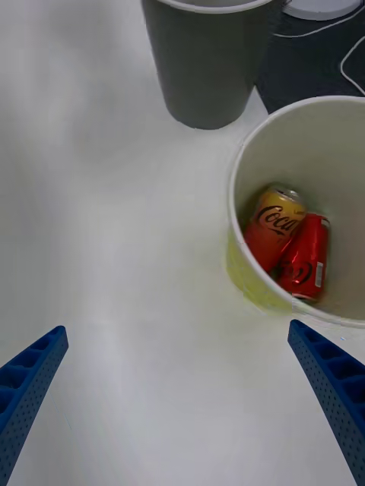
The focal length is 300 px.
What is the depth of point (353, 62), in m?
0.586
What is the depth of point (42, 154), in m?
0.538
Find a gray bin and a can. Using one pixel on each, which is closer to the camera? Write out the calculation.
Gray bin: at (205, 67), depth ≈ 39.6 cm
Can: at (273, 221), depth ≈ 34.9 cm
Compare the depths: 34.9 < 39.6
Closer: can
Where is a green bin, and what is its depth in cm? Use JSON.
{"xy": [237, 228], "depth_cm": 24.1}
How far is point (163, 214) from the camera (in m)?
0.499
